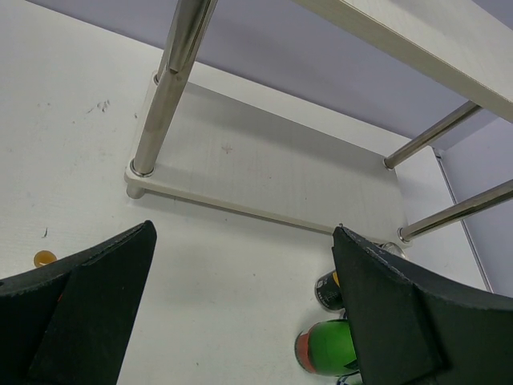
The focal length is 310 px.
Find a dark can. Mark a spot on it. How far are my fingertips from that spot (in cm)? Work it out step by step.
Where the fingertips would meet: at (242, 231), depth ≈ 14.9 cm
Dark can: at (329, 294), depth ≈ 47.6 cm
Ahead = object depth − fingertip depth = 47.6 − 14.9 = 32.7 cm
Right of the fingertips ≈ 11.8 cm
Down from the fingertips ≈ 13.5 cm
Straight-line distance = √(ahead² + right² + down²) = √(32.7² + 11.8² + 13.5²) = 37.3 cm
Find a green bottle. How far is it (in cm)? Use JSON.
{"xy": [325, 349], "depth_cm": 39.1}
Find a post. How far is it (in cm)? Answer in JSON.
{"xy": [499, 194], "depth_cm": 42.9}
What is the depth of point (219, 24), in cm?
56.3
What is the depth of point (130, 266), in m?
0.121
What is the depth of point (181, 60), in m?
0.247
